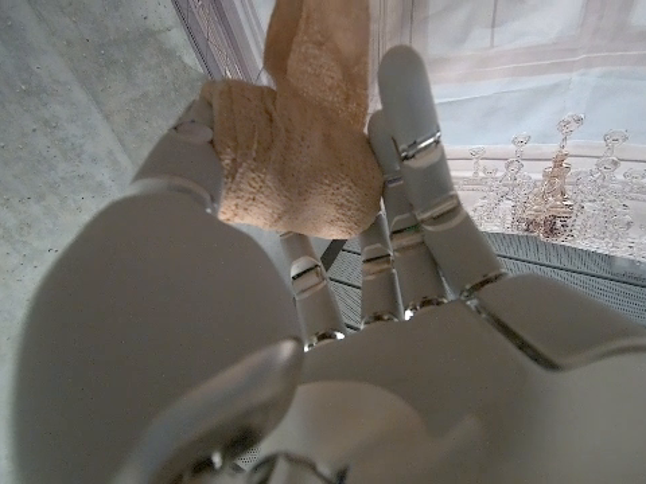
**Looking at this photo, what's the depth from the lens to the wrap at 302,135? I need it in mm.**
~101 mm.

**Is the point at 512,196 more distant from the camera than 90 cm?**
No.

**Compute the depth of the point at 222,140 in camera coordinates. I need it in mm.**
~88 mm.

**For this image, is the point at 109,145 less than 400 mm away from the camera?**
No.

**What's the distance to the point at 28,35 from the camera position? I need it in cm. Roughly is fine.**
~56 cm.

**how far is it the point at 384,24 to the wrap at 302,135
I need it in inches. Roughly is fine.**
~16 in.

